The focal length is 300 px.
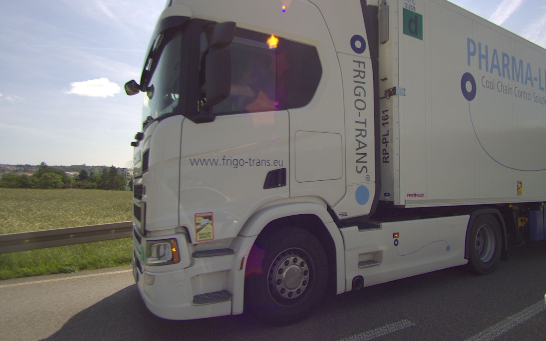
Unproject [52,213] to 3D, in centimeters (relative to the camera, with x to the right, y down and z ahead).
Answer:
(-838, 159, 1129)

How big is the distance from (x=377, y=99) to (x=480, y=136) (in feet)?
7.37

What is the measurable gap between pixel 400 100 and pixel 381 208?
145 cm

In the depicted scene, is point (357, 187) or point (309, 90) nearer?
point (309, 90)

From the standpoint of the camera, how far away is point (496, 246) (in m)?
5.04

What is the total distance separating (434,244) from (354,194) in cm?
166

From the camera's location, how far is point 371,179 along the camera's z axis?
373 cm

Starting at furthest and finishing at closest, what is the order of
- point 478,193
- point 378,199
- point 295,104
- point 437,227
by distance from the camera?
point 478,193 > point 437,227 > point 378,199 > point 295,104

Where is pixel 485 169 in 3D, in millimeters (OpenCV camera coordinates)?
(3462, -11, 4917)

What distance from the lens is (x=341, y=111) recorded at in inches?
151

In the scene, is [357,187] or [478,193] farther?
[478,193]

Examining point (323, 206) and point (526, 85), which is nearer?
point (323, 206)

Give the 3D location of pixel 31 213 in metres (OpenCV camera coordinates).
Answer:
(-9.59, 1.65, 11.78)

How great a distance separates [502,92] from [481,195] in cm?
185

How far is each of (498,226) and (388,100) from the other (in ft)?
10.8

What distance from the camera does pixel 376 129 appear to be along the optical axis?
379cm

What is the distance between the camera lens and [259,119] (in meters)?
3.34

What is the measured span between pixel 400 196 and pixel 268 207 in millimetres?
1959

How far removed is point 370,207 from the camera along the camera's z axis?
144 inches

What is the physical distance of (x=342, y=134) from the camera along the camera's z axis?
3.49 metres

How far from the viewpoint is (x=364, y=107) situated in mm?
3793

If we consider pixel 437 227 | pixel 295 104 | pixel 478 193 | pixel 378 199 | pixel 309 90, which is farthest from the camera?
pixel 478 193

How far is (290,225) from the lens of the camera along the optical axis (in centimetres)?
317
